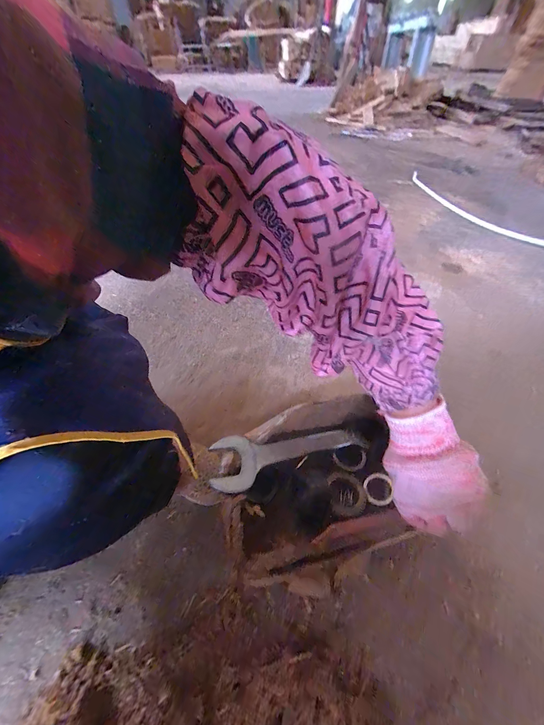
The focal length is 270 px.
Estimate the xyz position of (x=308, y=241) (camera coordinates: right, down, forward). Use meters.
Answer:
(0.021, -0.070, 0.155)

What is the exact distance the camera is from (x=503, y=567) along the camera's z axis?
40.7 cm

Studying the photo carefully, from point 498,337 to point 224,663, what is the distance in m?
0.90

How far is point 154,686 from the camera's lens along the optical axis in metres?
0.33

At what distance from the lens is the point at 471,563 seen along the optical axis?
0.41 meters

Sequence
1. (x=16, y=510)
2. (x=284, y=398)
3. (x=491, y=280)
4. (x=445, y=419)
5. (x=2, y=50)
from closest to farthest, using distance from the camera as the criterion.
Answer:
(x=2, y=50) → (x=16, y=510) → (x=445, y=419) → (x=284, y=398) → (x=491, y=280)

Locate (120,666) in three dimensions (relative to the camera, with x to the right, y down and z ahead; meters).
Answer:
(-0.195, 0.390, 0.343)

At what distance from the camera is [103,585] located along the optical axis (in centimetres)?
40.5

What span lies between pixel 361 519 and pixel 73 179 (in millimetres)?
519

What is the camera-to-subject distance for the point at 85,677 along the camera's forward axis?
1.100 feet

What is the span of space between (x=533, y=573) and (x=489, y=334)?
559 mm

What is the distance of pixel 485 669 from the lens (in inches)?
13.28

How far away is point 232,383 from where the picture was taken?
0.66 m

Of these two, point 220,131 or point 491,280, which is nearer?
point 220,131

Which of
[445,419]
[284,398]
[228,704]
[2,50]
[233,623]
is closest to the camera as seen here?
[2,50]

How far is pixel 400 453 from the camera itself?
0.910ft

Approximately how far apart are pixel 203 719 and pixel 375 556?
0.28 metres

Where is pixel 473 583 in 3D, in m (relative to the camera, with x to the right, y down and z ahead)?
(0.294, 0.323, 0.392)

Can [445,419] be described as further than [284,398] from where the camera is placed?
No

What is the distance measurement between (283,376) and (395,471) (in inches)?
15.83

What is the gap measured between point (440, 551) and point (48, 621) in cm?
57.8

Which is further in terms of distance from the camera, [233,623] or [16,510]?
[233,623]

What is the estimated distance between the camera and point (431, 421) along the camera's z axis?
25.7 centimetres
